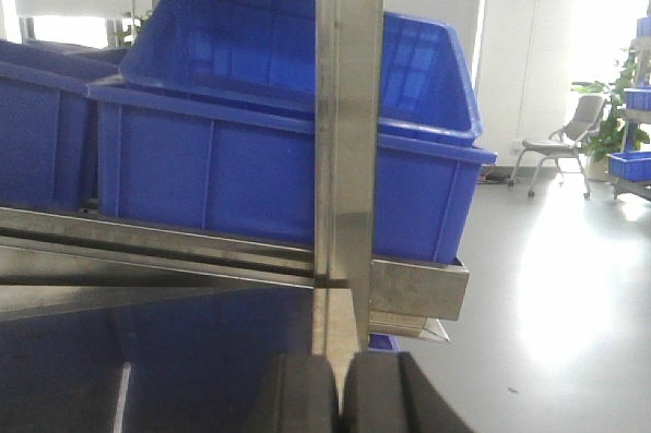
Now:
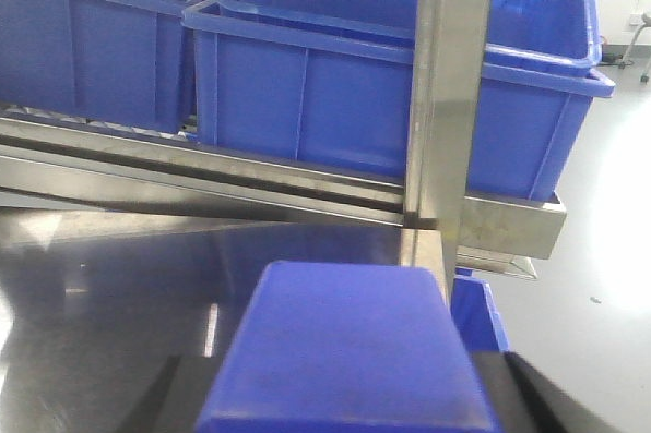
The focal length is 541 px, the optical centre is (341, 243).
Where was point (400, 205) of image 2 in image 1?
[310, 270]
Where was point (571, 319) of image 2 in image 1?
[492, 411]
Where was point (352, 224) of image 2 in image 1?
[263, 287]
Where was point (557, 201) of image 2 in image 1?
[459, 263]
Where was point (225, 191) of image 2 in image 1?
[127, 259]
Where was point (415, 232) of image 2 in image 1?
[326, 291]
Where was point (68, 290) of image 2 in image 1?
out of view
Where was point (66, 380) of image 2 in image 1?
out of view
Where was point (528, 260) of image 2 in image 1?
[438, 322]
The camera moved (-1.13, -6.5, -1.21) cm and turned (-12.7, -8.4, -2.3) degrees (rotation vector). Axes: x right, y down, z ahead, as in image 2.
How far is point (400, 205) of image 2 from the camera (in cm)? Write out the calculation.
Same point in image 1: (310, 270)
Lens distortion: small
Without the rotation = (310, 270) rotated by (12.7, 8.4, 2.3) degrees = (391, 149)
Shift in y = 149 − 205 = -56 px
Pixels from centre = 149 − 243 = -94 px
Depth = (focal length × move down − pixels from centre × move ahead) / shift = (541 × (-6.5) − (-94) × (-1.21)) / (-56) = (-3516.5 − 113.74) / (-56) = -3630.24 / (-56) = 64.8 cm
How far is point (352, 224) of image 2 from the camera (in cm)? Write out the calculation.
Same point in image 1: (263, 287)
Lens distortion: small
Without the rotation = (263, 287) rotated by (12.7, 8.4, 2.3) degrees = (344, 165)
Shift in y = 165 − 224 = -59 px
Pixels from centre = 165 − 243 = -78 px
Depth = (focal length × move down − pixels from centre × move ahead) / shift = (541 × (-6.5) − (-78) × (-1.21)) / (-59) = (-3516.5 − 94.38) / (-59) = -3610.88 / (-59) = 61.2 cm
